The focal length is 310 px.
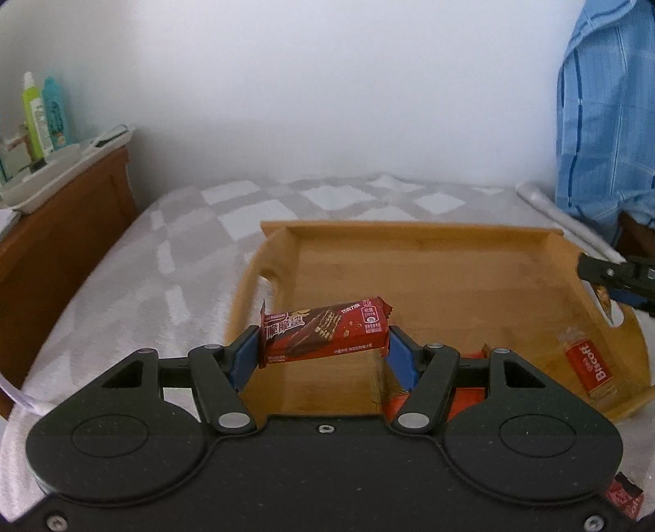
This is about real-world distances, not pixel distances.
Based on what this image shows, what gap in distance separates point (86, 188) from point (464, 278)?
0.530 meters

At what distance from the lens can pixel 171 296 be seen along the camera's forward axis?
0.278m

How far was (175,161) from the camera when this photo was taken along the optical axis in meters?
0.532

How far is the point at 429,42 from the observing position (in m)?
0.392

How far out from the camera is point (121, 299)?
28.0 cm

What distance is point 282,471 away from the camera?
45 millimetres

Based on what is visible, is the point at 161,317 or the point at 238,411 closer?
the point at 238,411

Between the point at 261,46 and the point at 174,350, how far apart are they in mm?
466

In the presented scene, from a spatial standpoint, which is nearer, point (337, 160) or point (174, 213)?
point (174, 213)

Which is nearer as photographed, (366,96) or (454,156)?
(366,96)

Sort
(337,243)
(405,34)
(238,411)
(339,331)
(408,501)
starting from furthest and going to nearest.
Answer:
(405,34) > (337,243) > (339,331) > (238,411) > (408,501)

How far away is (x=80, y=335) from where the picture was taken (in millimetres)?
242

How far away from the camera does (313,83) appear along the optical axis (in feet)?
1.480

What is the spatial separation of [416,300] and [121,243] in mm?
414

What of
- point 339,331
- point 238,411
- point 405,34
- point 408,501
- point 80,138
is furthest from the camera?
point 80,138

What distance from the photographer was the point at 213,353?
3.74 inches

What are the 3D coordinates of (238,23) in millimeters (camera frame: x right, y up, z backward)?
(-145, 388, -381)

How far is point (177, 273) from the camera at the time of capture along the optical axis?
1.004 feet

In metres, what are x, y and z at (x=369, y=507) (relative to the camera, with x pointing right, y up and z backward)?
(0.007, -0.041, -0.037)

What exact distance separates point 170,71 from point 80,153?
21.8 cm

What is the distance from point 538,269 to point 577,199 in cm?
33.8

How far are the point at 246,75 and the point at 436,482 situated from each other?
55.4 cm

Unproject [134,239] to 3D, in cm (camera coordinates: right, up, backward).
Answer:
(-28.7, 2.7, -39.1)
